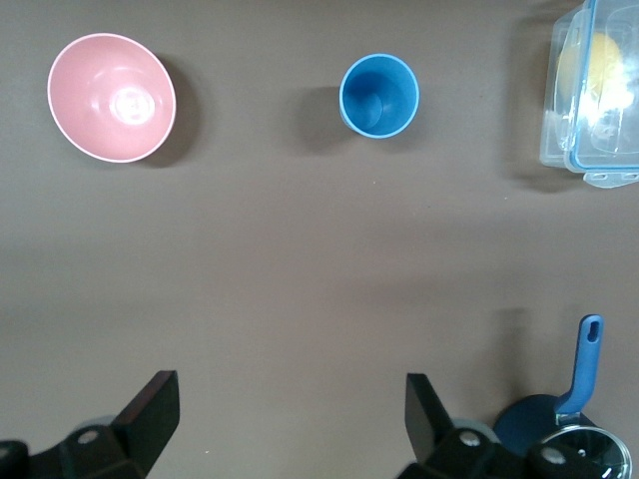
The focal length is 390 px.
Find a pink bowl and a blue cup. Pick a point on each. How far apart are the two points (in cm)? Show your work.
Pink bowl: at (110, 89), depth: about 45.5 cm
Blue cup: at (380, 89), depth: about 47.7 cm
Difference in the image plane: about 32.5 cm
Depth difference = 47.7 - 45.5 = 2.2 cm
Distance = sqrt(difference in the image plane^2 + depth difference^2) = sqrt(32.5^2 + 2.2^2) = 32.6 cm
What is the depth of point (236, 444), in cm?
59.0
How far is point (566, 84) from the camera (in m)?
0.47
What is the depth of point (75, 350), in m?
0.54
